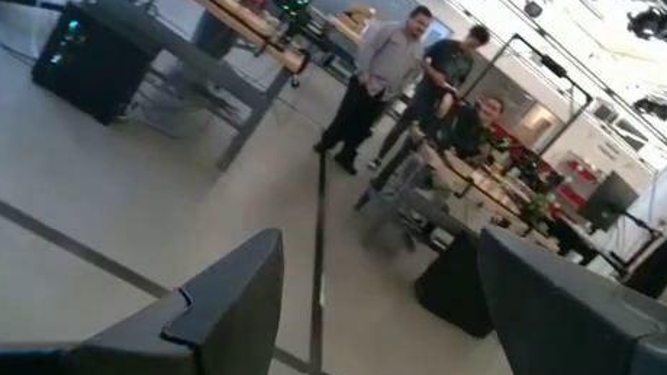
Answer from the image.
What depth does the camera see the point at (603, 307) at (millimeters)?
I'd estimate 67 millimeters.
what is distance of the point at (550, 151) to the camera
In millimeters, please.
Its depth is about 4242 millimeters.
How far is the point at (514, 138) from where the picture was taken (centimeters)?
Estimated at 428.3 centimeters.
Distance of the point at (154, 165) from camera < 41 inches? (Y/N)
N
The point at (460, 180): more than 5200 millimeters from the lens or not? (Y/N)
N
